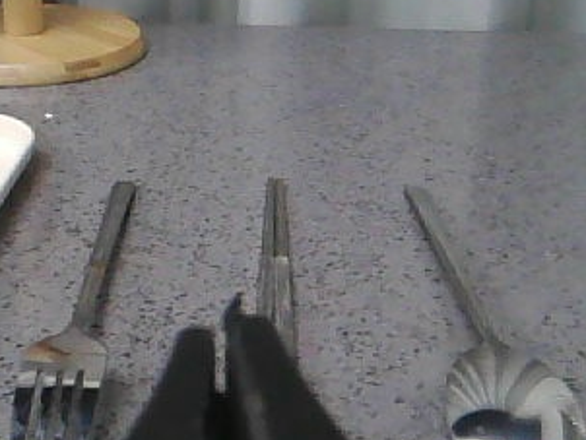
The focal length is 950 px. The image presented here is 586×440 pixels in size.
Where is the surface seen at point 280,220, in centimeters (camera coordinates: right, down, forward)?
(-0.5, 0.0, 38.6)

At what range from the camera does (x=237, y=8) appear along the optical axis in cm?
66.4

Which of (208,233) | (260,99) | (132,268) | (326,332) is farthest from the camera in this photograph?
(260,99)

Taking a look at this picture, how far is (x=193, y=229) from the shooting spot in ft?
1.231

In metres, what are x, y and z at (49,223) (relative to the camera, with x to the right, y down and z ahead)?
(-0.096, 0.002, 0.370)

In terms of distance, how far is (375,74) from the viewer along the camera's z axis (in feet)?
1.864

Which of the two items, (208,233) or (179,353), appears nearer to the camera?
(179,353)

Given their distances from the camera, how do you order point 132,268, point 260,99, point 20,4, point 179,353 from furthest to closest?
point 20,4 > point 260,99 > point 132,268 > point 179,353

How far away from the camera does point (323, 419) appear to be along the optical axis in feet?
0.299

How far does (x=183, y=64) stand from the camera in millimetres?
564

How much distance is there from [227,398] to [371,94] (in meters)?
0.449

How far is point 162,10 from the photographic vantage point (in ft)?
2.170

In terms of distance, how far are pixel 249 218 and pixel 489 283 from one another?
3.81 inches

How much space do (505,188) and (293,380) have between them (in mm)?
343

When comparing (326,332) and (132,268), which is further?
(132,268)

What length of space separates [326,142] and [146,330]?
183mm

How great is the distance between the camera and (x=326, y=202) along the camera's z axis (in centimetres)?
40.4

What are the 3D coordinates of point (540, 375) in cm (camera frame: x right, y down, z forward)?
(7.1, 4.4, 29.0)

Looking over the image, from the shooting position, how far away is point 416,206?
403 mm

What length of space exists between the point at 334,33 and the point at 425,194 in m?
0.258

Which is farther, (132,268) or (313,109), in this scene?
(313,109)

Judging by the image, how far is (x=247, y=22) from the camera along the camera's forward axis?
0.660 m

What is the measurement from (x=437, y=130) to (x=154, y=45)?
0.206 meters
